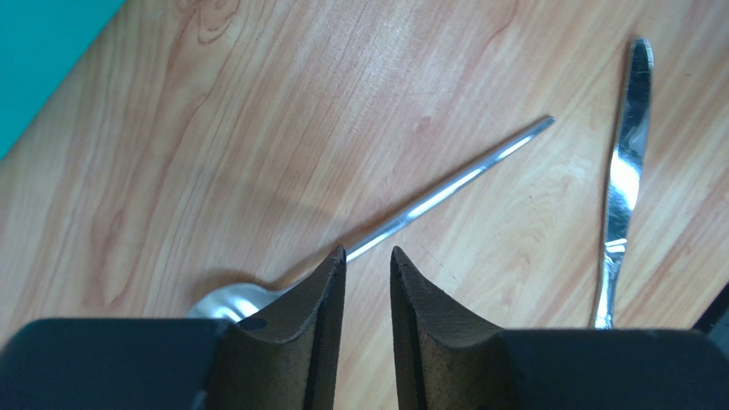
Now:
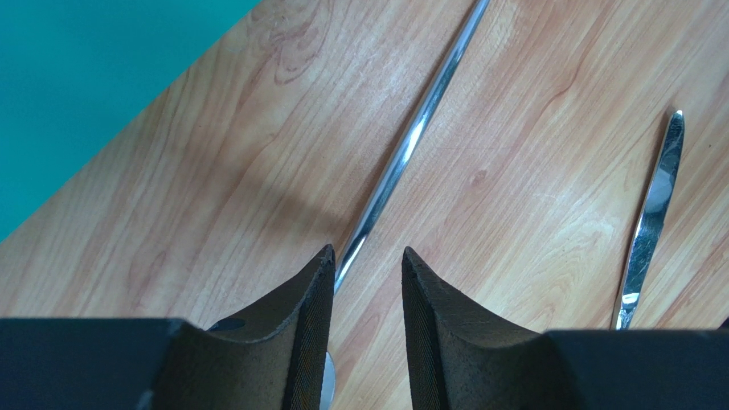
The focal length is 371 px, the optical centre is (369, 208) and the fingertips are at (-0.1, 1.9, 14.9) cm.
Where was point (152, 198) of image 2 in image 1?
[102, 161]
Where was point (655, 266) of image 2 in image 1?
[641, 212]
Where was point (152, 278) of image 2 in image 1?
[113, 238]
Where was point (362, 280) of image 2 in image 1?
[316, 233]
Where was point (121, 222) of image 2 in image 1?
[77, 185]
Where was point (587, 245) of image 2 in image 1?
[557, 191]
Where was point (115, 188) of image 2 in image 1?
[66, 152]
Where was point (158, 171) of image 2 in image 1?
[103, 136]
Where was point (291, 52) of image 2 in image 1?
[210, 11]
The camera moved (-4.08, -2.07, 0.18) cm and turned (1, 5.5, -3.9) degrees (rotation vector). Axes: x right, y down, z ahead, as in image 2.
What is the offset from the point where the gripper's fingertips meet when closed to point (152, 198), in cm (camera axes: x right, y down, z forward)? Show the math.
Same point in image 1: (102, 161)
Lens distortion: small
Without the rotation = (102, 161) rotated by (-1, -5.5, 3.9) degrees = (49, 143)
Parallax in x = 49 - 152 = -103 px
Pixels from centre = 49 - 369 = -320 px
Depth = (focal length * move right - pixels from centre * move ahead) / parallax = (371 * (-4.08) - (-320) * 0.18) / (-103) = (-1513.68 - (-57.6)) / (-103) = -1456.08 / (-103) = 14.1 cm
Right of the camera = (x - centre x) * depth / focal length = (152 - 369) * 14.1 / 371 = -8.2 cm
Down from the camera = (y - centre y) * depth / focal length = (198 - 208) * 14.1 / 371 = -0.4 cm
From the fingertips = (right, down, depth) - fingertips = (-8.2, -0.4, 14.1) - (-0.1, 1.9, 14.9) = (-8.1, -2.3, -0.8) cm
Between the fingers? no
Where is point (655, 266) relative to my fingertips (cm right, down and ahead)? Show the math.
Same point in image 1: (641, 212)
Lens distortion: small
Without the rotation = (641, 212) rotated by (-1, -5.5, 3.9) degrees = (589, 234)
Parallax in x = 589 - 655 = -66 px
Pixels from centre = 589 - 369 = 220 px
Depth = (focal length * move right - pixels from centre * move ahead) / parallax = (371 * (-4.08) - 220 * 0.18) / (-66) = (-1513.68 - 39.6) / (-66) = -1553.28 / (-66) = 23.5 cm
Right of the camera: about 18.3 cm
Down from the camera: about 3.7 cm
From the fingertips = (right, down, depth) - fingertips = (18.3, 3.7, 23.5) - (-0.1, 1.9, 14.9) = (18.4, 1.8, 8.6) cm
Between the fingers? no
